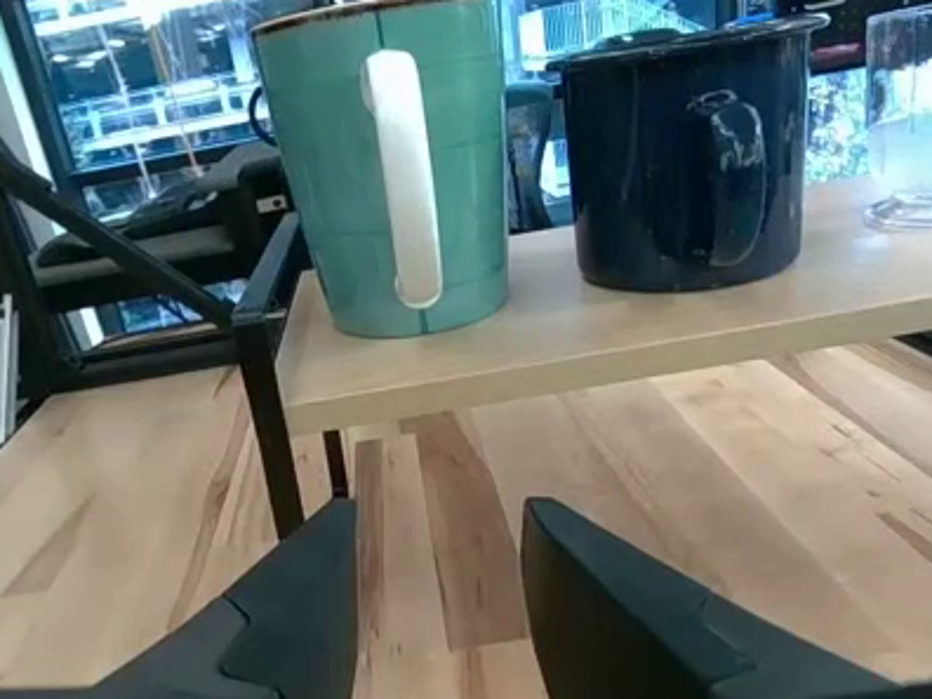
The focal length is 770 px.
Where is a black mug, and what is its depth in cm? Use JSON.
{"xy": [683, 102], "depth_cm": 25.8}
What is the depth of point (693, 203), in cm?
27.0
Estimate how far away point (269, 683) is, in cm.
5.8
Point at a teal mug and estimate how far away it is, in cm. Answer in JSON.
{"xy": [380, 67], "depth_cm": 23.8}
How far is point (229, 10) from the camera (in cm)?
351.7
